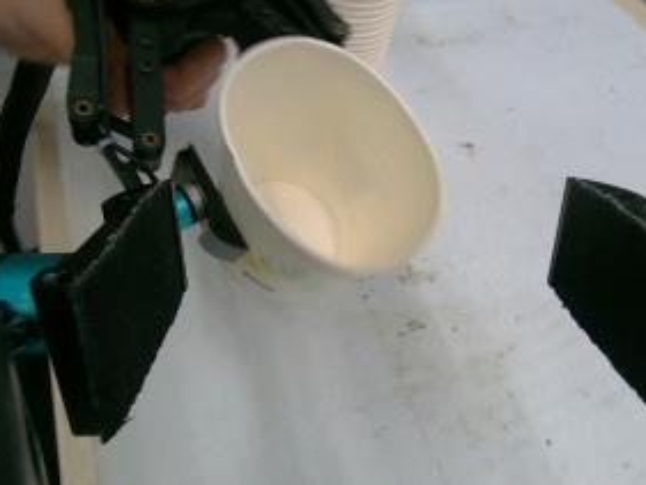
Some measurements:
- Euclidean the spot at (247, 355)–the cup at pixel (325, 180) (metres): 0.097
- the cup at pixel (325, 180) observed depth (metres): 0.211
- d_depth(the spot at (608, 389), the spot at (129, 231)) (metres): 0.172
- the spot at (449, 325) depth (from camera) (metres): 0.268
